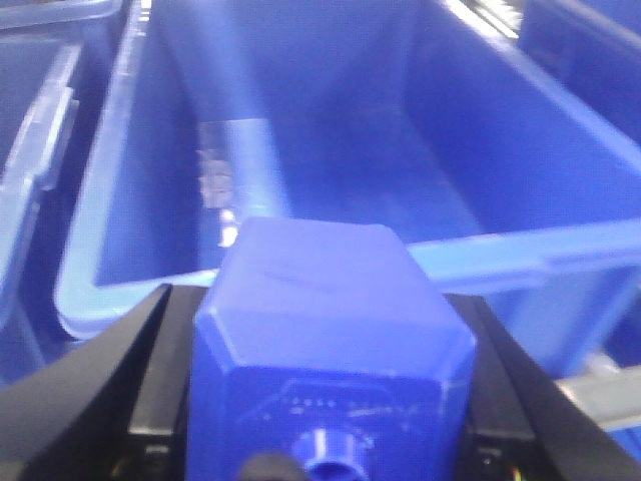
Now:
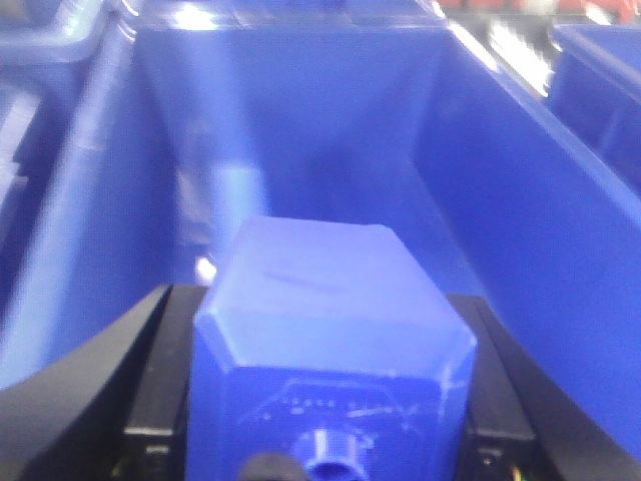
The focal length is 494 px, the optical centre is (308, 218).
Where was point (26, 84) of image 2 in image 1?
[66, 36]
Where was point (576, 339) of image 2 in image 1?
[525, 214]
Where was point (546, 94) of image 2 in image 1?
[516, 36]
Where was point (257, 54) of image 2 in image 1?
[258, 13]
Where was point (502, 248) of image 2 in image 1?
[471, 158]
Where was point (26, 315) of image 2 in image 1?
[92, 164]
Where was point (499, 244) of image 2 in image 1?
[469, 156]
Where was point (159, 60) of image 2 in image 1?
[175, 23]
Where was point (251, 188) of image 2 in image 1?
[259, 134]
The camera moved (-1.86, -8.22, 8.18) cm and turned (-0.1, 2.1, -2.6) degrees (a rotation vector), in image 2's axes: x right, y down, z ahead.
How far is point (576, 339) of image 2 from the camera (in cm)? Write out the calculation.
Match in image 1: (525, 214)
Lens distortion: small
With the camera's turn undone = (525, 214) rotated by (0.1, -2.1, 2.6) degrees = (504, 222)
Disparity in y = 222 − 339 = -117 px
Pixels from centre = 222 − 218 = 4 px
Depth = (focal length × move down − pixels from centre × move ahead) ÷ disparity = (494 × (-8.22) − 4 × 8.18) ÷ (-117) = (-4060.68 − 32.72) ÷ (-117) = -4093.4 ÷ (-117) = 35.0 cm
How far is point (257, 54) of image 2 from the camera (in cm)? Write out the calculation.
Match in image 1: (258, 13)
Lens distortion: small
With the camera's turn undone = (258, 13) rotated by (0.1, -2.1, 2.6) degrees = (249, 9)
Disparity in y = 9 − 54 = -45 px
Pixels from centre = 9 − 218 = -209 px
Depth = (focal length × move down − pixels from centre × move ahead) ÷ disparity = (494 × (-8.22) − (-209) × 8.18) ÷ (-45) = (-4060.68 − (-1709.62)) ÷ (-45) = -2351.06 ÷ (-45) = 52.2 cm
